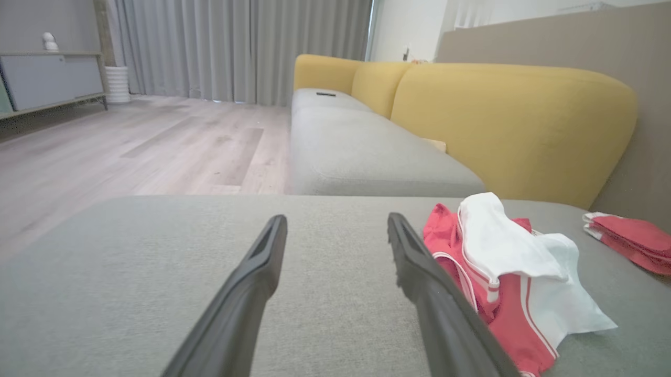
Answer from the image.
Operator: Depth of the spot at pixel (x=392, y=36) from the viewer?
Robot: ~2.53 m.
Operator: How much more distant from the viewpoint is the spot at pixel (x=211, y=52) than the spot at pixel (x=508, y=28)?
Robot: ~2.05 m.
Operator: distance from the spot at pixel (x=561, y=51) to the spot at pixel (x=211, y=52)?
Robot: ~3.59 m.
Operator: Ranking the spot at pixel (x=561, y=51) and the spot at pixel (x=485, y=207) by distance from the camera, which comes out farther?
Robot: The spot at pixel (x=561, y=51).
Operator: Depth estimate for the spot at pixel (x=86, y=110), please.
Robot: ~2.28 m.
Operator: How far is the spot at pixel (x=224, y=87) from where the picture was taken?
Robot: ~3.41 m.
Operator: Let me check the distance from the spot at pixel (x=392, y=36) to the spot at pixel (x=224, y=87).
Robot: ~2.26 m.
